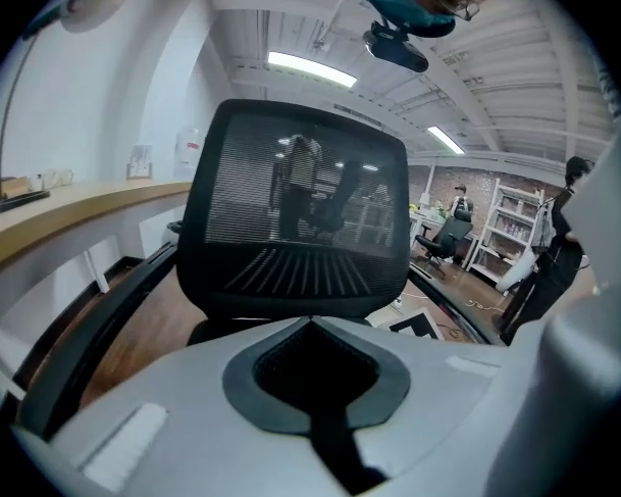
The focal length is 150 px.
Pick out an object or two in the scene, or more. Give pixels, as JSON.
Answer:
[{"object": "desk", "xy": [72, 216]}]

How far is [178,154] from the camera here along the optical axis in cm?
120.0

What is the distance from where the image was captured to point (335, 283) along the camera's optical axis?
1.086 feet

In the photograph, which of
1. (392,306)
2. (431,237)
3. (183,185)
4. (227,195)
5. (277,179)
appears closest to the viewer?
(227,195)

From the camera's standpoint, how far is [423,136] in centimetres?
288.6

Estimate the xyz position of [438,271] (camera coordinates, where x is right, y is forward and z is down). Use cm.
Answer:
(210.0, 210.0, 39.5)

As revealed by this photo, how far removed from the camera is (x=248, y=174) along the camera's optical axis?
0.259m

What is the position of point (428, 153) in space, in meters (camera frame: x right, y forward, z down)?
(3.582, 3.521, -2.825)

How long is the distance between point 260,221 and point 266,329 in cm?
21.8

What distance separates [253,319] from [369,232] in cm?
34.9

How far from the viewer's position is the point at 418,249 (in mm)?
2710

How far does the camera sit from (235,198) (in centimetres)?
25.2

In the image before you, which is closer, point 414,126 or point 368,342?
point 368,342

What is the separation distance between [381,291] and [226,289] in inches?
13.33

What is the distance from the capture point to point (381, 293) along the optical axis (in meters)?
0.346

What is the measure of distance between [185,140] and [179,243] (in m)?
1.931

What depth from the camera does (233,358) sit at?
0.191 ft

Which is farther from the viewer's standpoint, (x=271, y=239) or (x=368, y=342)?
(x=271, y=239)
